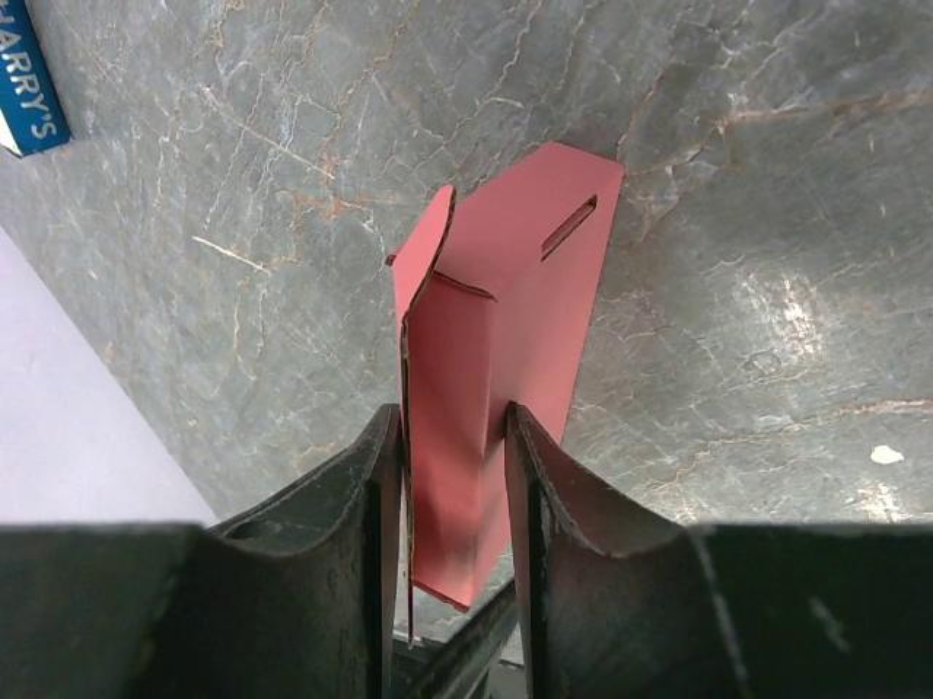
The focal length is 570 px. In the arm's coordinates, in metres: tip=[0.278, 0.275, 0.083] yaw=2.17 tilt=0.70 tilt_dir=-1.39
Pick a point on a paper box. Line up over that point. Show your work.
Paper box: pixel (497, 277)
Where the gripper would land: (455, 420)
Offset right in the picture ≈ 0.011 m
Offset up in the picture ≈ 0.046 m
Picture right, in the arm's axes = (cos(yaw), sin(yaw)) = (cos(2.17), sin(2.17)) = (-0.564, 0.826)
Picture up, in the arm's axes = (-sin(yaw), cos(yaw)) = (-0.826, -0.564)
Move = offset right × picture right + offset up × picture up = 0.011 × (-0.564, 0.826) + 0.046 × (-0.826, -0.564) = (-0.044, -0.017) m
Target = tip + move = (0.278, 0.275) + (-0.044, -0.017) = (0.234, 0.258) m
Length of the move = √((-0.044)² + (-0.017)²) = 0.047 m
Lined up to begin with (within 0.02 m)? 0.047 ≥ 0.02, so no
